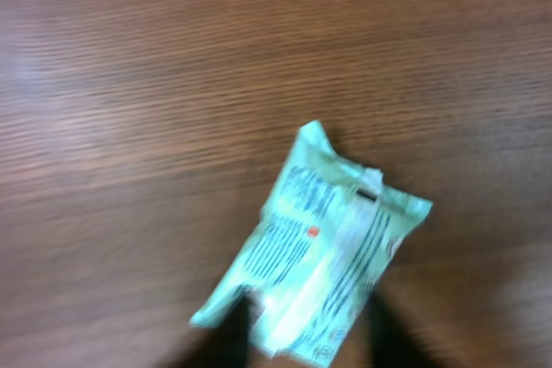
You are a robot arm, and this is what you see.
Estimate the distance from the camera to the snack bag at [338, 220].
15.4 cm.

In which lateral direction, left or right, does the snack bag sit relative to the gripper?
Right.

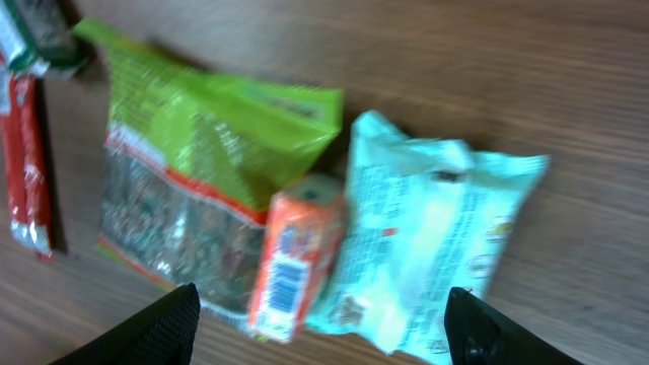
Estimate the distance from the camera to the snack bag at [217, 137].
15.9 cm.

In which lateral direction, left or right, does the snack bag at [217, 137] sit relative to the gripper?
Left.

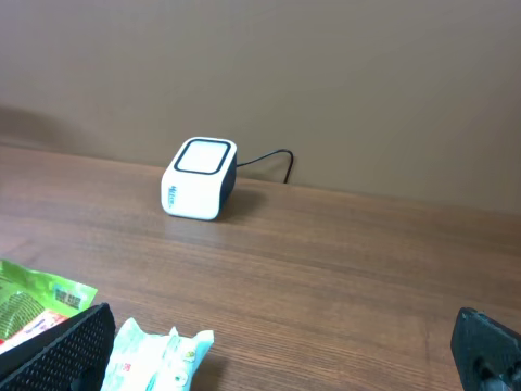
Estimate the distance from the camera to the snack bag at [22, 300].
31.4 cm.

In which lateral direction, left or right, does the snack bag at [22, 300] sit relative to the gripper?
Left.

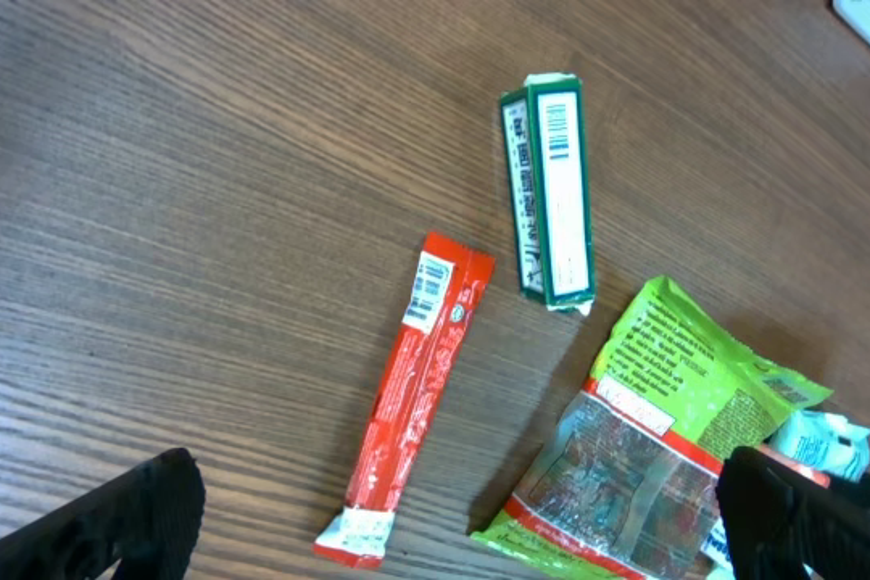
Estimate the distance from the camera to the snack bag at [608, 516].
27.0 cm.

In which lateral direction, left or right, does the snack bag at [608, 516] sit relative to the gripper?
Right.

